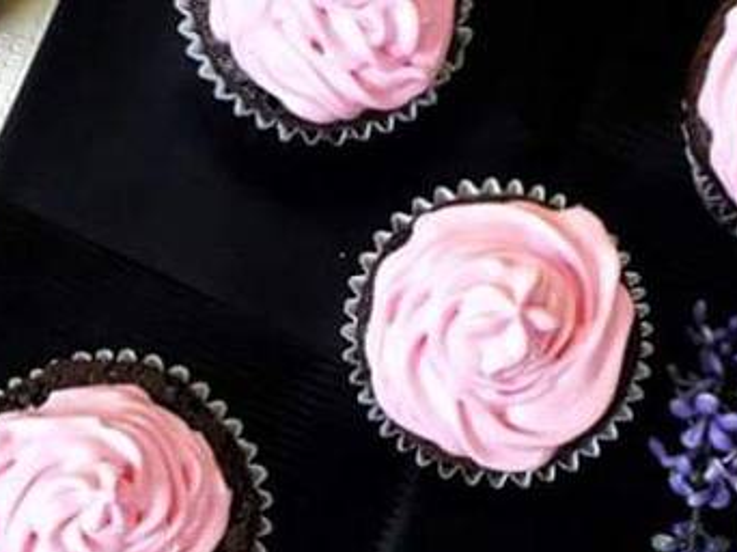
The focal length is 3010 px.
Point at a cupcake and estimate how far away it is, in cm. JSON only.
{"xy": [100, 512], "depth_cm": 61.5}
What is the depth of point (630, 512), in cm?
66.3
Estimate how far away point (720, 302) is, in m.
0.663
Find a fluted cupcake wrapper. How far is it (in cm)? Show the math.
Pixel: (177, 380)
Endpoints: (5, 384), (272, 527)
Span in the image = sqrt((272 - 5)^2 + (527 - 384)^2) = 303 px
True span: about 6.6 cm
Depth = focal length * true span / span in the image = 3010 * 6.6 / 303 = 65.6 cm
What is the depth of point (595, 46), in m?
0.666
